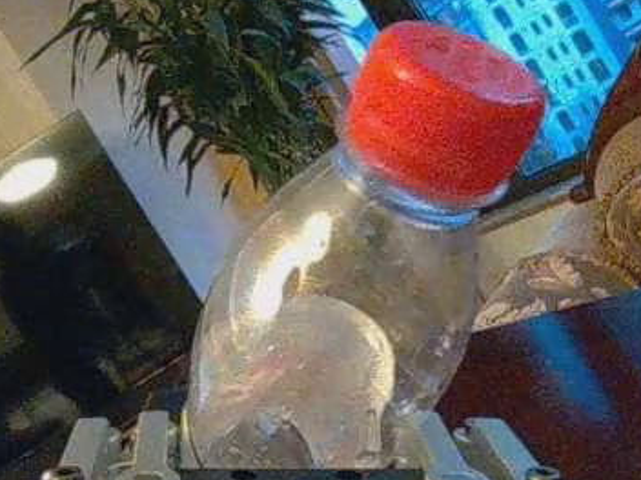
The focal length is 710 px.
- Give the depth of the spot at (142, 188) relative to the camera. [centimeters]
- It's about 242.1 cm away.
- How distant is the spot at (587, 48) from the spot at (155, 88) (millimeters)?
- Around 1262 mm.
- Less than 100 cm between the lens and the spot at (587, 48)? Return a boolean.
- false
